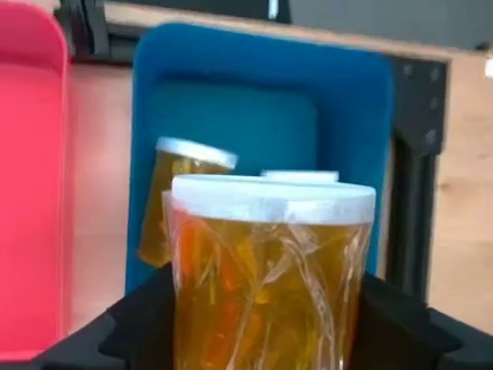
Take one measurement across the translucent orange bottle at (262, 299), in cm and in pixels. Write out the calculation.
Physical size ≈ 3.9 cm
Edges: (175, 299), (357, 299)
Apparent size = 357 - 175 = 182 px
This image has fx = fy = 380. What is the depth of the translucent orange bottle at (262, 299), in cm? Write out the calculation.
Depth = focal length * physical size / apparent size = 380 * 3.9 / 182 = 8.1 cm
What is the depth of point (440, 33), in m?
0.942
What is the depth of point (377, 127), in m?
0.194
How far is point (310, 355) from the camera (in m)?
0.079
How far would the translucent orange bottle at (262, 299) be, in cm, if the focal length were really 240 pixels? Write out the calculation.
Depth = focal length * physical size / apparent size = 240 * 3.9 / 182 = 5.1 cm
